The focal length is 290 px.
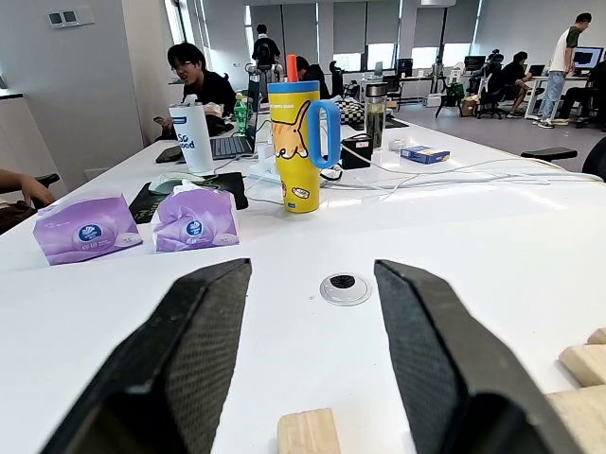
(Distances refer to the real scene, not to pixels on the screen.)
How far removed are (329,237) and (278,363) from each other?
0.664ft

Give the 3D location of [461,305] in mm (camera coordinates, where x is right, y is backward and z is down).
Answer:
(35, -65, 13)

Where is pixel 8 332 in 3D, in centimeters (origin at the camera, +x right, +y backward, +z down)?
(-28.9, -27.1, 8.2)

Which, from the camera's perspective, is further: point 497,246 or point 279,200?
point 279,200

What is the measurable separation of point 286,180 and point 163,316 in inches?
15.67

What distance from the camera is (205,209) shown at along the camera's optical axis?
0.369 m

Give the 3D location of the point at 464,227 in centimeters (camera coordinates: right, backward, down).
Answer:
(21.3, -39.3, -2.7)

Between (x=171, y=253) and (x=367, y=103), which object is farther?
(x=367, y=103)

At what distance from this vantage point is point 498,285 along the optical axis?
0.291 m

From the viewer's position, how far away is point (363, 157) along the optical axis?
66.1 centimetres

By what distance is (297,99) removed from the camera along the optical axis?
1.259ft

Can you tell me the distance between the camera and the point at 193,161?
65.7 centimetres

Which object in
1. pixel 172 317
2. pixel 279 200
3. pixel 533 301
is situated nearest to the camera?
pixel 172 317

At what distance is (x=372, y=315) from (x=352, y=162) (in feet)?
1.541

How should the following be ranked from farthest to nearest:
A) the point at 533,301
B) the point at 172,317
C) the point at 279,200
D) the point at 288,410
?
the point at 279,200
the point at 533,301
the point at 288,410
the point at 172,317

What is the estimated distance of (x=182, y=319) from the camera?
6.1 cm

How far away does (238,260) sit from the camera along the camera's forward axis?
0.094 m

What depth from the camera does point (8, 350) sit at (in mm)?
253

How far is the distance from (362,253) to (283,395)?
195 mm

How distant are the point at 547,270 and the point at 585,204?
219 millimetres

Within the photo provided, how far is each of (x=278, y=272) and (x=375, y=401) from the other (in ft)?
0.563

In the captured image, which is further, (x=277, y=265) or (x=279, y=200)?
(x=279, y=200)

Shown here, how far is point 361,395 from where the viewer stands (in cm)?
20.2
